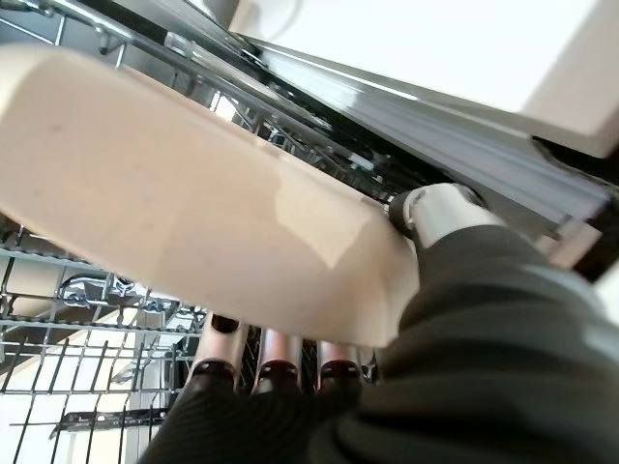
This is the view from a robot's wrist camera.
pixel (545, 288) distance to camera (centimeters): 5.0
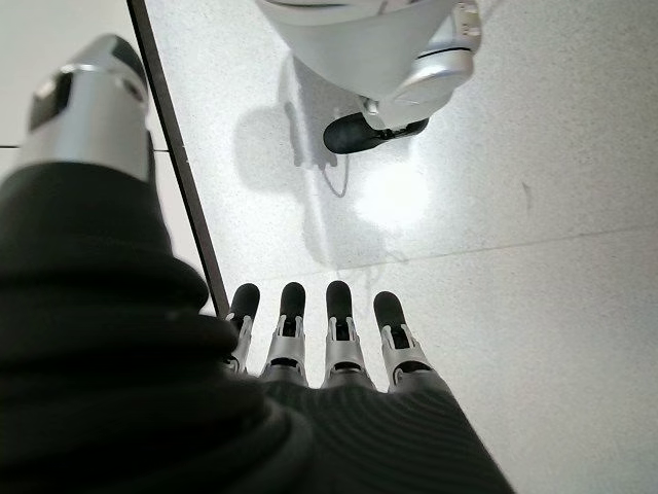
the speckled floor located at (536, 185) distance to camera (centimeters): 54.3
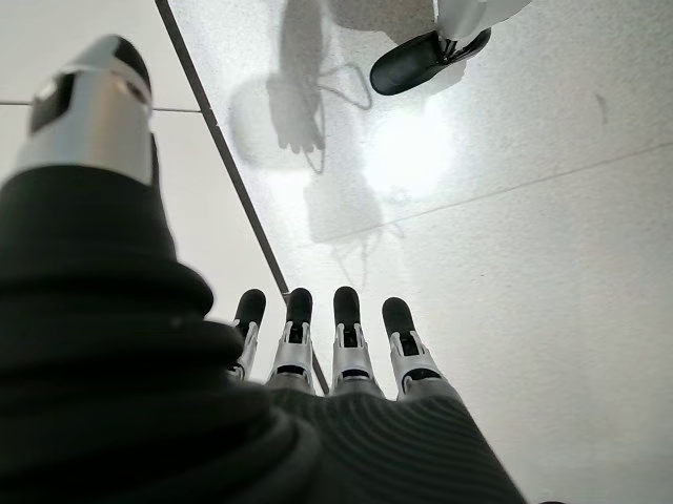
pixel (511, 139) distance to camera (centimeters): 54.6
